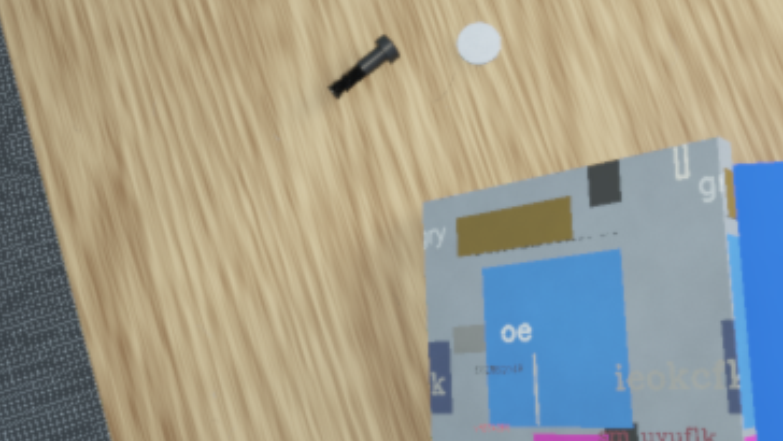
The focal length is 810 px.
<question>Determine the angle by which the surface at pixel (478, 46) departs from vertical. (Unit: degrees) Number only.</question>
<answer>90</answer>
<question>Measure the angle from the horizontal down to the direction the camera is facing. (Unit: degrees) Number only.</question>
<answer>77</answer>
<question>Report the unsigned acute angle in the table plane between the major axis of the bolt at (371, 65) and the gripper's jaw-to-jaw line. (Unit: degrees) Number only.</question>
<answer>40</answer>
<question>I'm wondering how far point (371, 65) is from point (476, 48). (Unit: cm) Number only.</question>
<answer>5.9</answer>
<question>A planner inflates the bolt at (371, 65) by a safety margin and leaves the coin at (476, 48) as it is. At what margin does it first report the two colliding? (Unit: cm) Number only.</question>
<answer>3.2</answer>
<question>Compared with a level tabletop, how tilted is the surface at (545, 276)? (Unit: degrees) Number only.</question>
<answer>37</answer>
